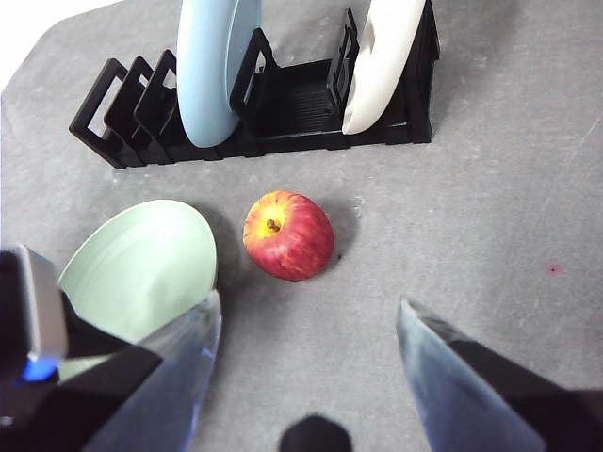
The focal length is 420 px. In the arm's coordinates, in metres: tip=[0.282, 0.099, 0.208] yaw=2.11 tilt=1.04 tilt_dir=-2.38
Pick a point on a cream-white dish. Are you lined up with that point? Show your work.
Cream-white dish: at (386, 56)
Going straight down, the gripper lands at: (409, 427)
Offset right in the image ~ 0.035 m, ignoring height (the point only appears left of the landing spot because of the viewpoint)
Offset up in the image ~ 0.201 m
Image right, in the arm's axes = (cos(yaw), sin(yaw)) = (cos(2.11), sin(2.11)) = (-0.513, 0.858)
Image up, in the arm's axes = (-sin(yaw), cos(yaw)) = (-0.858, -0.513)
Move = offset right * image right + offset up * image up = 0.035 * (-0.513, 0.858) + 0.201 * (-0.858, -0.513) = (-0.190, -0.073) m
Target = tip + move = (0.282, 0.099) + (-0.190, -0.073) = (0.092, 0.026) m
Length of the move = sqrt((-0.190)**2 + (-0.073)**2) = 0.204 m
Lined up (within 0.02 m)? 0.204 >= 0.02, so no
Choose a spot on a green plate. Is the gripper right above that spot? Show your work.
Green plate: at (142, 259)
Going straight down, the gripper lands at: (409, 427)
Offset right in the image ~ -0.257 m
Offset up in the image ~ 0.178 m
Image right, in the arm's axes = (cos(yaw), sin(yaw)) = (cos(2.11), sin(2.11)) = (-0.513, 0.858)
Image up, in the arm's axes = (-sin(yaw), cos(yaw)) = (-0.858, -0.513)
Move = offset right * image right + offset up * image up = -0.257 * (-0.513, 0.858) + 0.178 * (-0.858, -0.513) = (-0.021, -0.312) m
Target = tip + move = (0.282, 0.099) + (-0.021, -0.312) = (0.261, -0.213) m
Length of the move = sqrt((-0.021)**2 + (-0.312)**2) = 0.313 m
Lined up (within 0.02 m)? 0.313 >= 0.02, so no
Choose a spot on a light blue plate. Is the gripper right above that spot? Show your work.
Light blue plate: at (218, 66)
Going straight down, the gripper lands at: (409, 427)
Offset right in the image ~ -0.101 m
Offset up in the image ~ 0.256 m
Image right, in the arm's axes = (cos(yaw), sin(yaw)) = (cos(2.11), sin(2.11)) = (-0.513, 0.858)
Image up, in the arm's axes = (-sin(yaw), cos(yaw)) = (-0.858, -0.513)
Move = offset right * image right + offset up * image up = -0.101 * (-0.513, 0.858) + 0.256 * (-0.858, -0.513) = (-0.168, -0.218) m
Target = tip + move = (0.282, 0.099) + (-0.168, -0.218) = (0.114, -0.119) m
Length of the move = sqrt((-0.168)**2 + (-0.218)**2) = 0.275 m
Lined up (within 0.02 m)? 0.275 >= 0.02, so no
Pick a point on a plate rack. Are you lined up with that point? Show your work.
Plate rack: at (293, 104)
Going straight down, the gripper lands at: (409, 427)
Offset right in the image ~ -0.078 m
Offset up in the image ~ 0.327 m
Image right, in the arm's axes = (cos(yaw), sin(yaw)) = (cos(2.11), sin(2.11)) = (-0.513, 0.858)
Image up, in the arm's axes = (-sin(yaw), cos(yaw)) = (-0.858, -0.513)
Move = offset right * image right + offset up * image up = -0.078 * (-0.513, 0.858) + 0.327 * (-0.858, -0.513) = (-0.241, -0.235) m
Target = tip + move = (0.282, 0.099) + (-0.241, -0.235) = (0.041, -0.136) m
Length of the move = sqrt((-0.241)**2 + (-0.235)**2) = 0.337 m
Lined up (within 0.02 m)? 0.337 >= 0.02, so no
